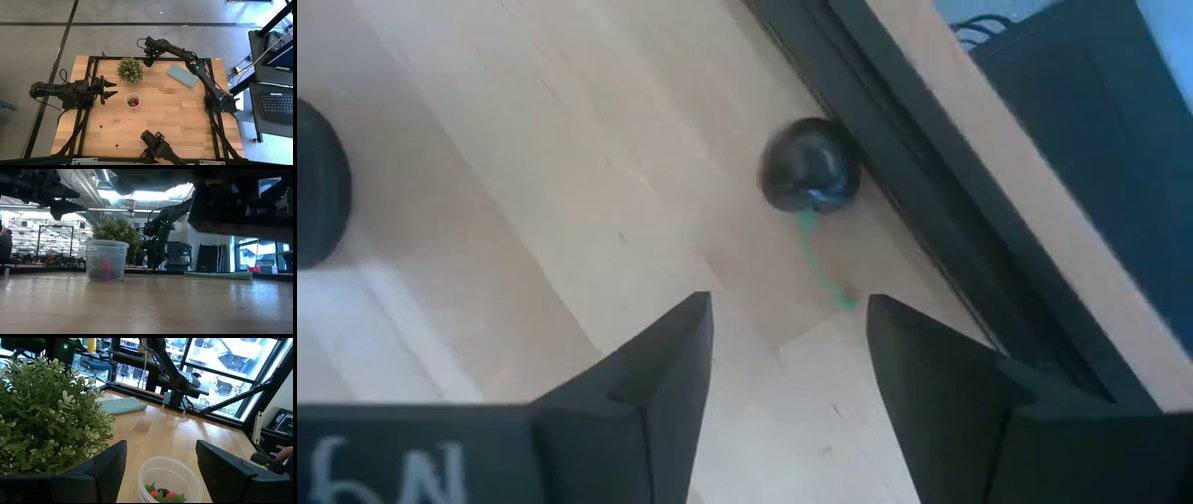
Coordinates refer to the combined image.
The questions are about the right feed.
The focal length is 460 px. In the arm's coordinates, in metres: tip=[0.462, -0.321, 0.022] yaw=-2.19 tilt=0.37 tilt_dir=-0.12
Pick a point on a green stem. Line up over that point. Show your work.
Green stem: pixel (814, 261)
Going straight down, the gripper lands at: (792, 316)
Error right in the image ≈ 0.006 m
Error up in the image ≈ 0.015 m
Image right, in the arm's axes = (cos(yaw), sin(yaw)) = (cos(-2.19), sin(-2.19)) = (-0.580, -0.814)
Image up, in the arm's axes = (-sin(yaw), cos(yaw)) = (0.814, -0.580)
Move = error right × image right + error up × image up = 0.006 × (-0.580, -0.814) + 0.015 × (0.814, -0.580) = (0.009, -0.014) m
Goal = tip + move = (0.462, -0.321) + (0.009, -0.014) = (0.471, -0.335) m
Distance to move = √(0.009² + (-0.014)²) = 0.017 m
Lined up before the move (within 0.02 m)? 0.017 < 0.02, so yes
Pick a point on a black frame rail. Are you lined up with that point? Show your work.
Black frame rail: pixel (928, 182)
Going straight down, the gripper lands at: (792, 316)
Error right in the image ≈ 0.032 m
Error up in the image ≈ 0.034 m
Image right, in the arm's axes = (cos(yaw), sin(yaw)) = (cos(-2.19), sin(-2.19)) = (-0.580, -0.814)
Image up, in the arm's axes = (-sin(yaw), cos(yaw)) = (0.814, -0.580)
Move = error right × image right + error up × image up = 0.032 × (-0.580, -0.814) + 0.034 × (0.814, -0.580) = (0.009, -0.046) m
Goal = tip + move = (0.462, -0.321) + (0.009, -0.046) = (0.471, -0.367) m
Distance to move = √(0.009² + (-0.046)²) = 0.047 m
Lined up (within 0.02 m)? 0.047 ≥ 0.02, so no
